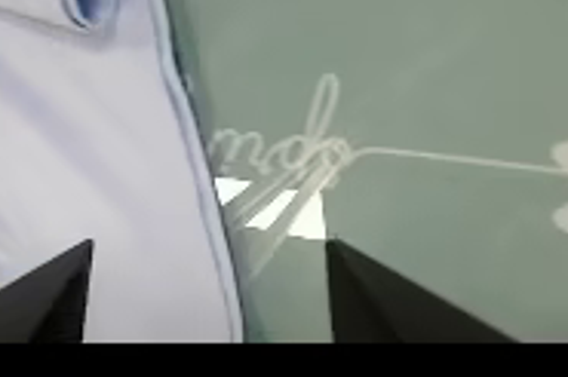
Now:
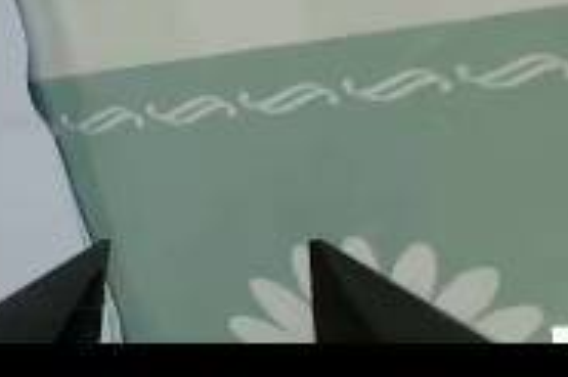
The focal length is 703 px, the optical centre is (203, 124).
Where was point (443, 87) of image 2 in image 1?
out of view
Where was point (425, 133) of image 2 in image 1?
out of view
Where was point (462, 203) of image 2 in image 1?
out of view
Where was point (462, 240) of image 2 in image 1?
out of view
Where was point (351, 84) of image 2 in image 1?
out of view
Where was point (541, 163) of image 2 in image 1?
out of view
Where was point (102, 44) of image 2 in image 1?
out of view
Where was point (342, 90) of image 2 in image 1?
out of view
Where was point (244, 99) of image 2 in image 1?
out of view
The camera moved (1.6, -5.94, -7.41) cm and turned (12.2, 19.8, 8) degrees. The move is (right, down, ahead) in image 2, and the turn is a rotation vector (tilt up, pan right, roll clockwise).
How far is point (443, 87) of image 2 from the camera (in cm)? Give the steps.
Same point in image 1: out of view, so can't triangulate
Estimated depth ≈ 23.6 cm
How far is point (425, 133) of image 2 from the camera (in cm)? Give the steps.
Same point in image 1: out of view, so can't triangulate
Estimated depth ≈ 24.2 cm
